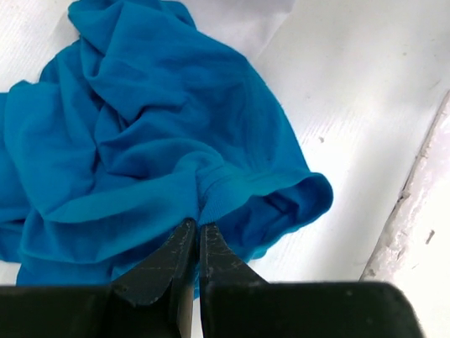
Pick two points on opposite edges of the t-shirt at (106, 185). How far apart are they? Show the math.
Actual size ≈ 27.5 cm
Edges: (18, 262), (248, 63)
Size in pixels = √((248 - 18)² + (262 - 63)²) = 304 px
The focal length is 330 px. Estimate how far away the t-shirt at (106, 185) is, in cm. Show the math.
Depth = focal length · actual size / size in pixels = 330 · 27.5 / 304 = 29.9 cm
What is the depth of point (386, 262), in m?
0.37
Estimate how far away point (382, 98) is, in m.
0.38
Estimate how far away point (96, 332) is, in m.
0.04
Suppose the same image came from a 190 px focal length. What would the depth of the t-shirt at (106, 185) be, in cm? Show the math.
Depth = focal length · actual size / size in pixels = 190 · 27.5 / 304 = 17.2 cm
